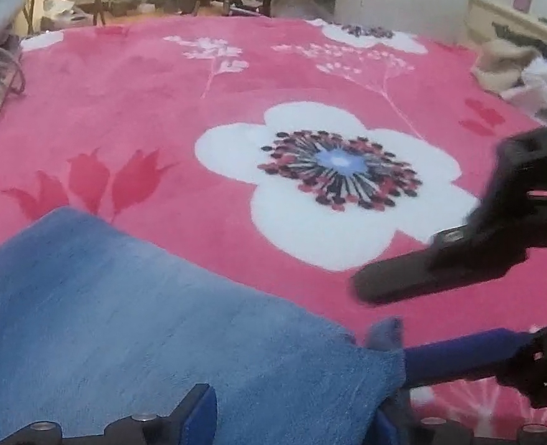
[request] What's the camera depth reading for the surface at column 354, row 51?
[reply] about 68.1 cm
[request] Check whether the distance from the camera to the surface at column 282, row 358 exceeds 42 cm. Write 1 for yes and 0 for no.
[reply] 0
[request] Is the surface at column 23, row 53 nearer the camera than the surface at column 115, row 192, or is it the reverse?
[reply] the surface at column 115, row 192
[request] Please report the distance between the lens and the surface at column 274, row 402.
[reply] about 16.6 cm
[request] the depth at the surface at column 481, row 349?
[reply] about 16.8 cm
[request] How far does the surface at column 112, row 359 lie from the point of view of this shot?
[reply] about 17.5 cm
